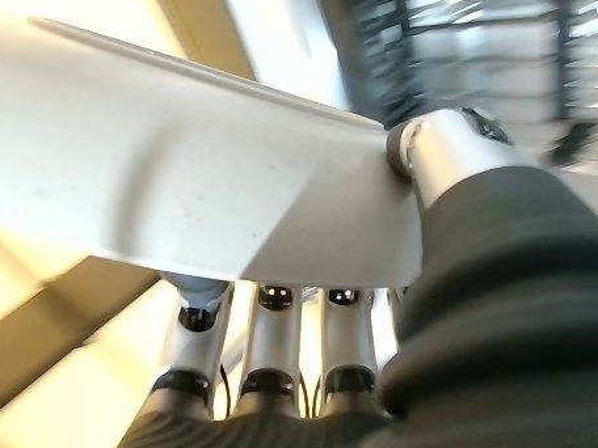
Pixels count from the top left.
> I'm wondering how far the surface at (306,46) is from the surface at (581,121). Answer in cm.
21.2 centimeters
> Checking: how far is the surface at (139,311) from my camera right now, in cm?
39.1 centimeters
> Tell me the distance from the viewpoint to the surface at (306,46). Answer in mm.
309 millimeters
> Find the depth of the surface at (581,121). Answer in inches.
11.5 inches
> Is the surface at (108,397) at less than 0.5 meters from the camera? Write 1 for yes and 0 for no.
1
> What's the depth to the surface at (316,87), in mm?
329 millimeters
